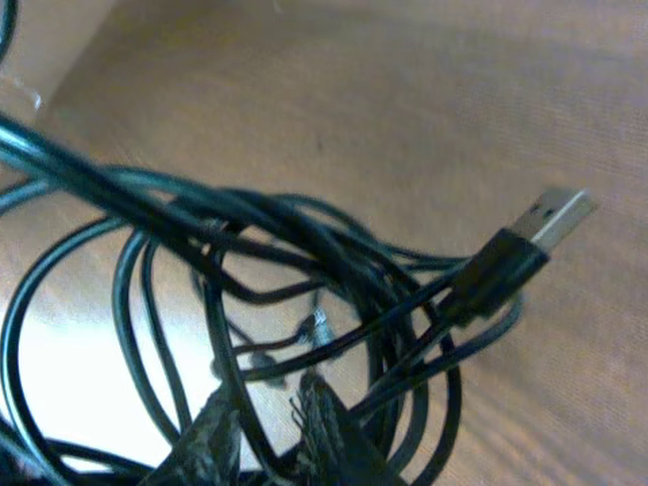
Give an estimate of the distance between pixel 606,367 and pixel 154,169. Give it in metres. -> 0.461
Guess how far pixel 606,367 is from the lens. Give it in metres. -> 0.260
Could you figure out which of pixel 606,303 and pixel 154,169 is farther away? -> pixel 154,169
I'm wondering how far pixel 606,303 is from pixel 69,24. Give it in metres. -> 0.811
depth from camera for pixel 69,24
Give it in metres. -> 0.675
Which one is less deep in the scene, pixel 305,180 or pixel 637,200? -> pixel 637,200
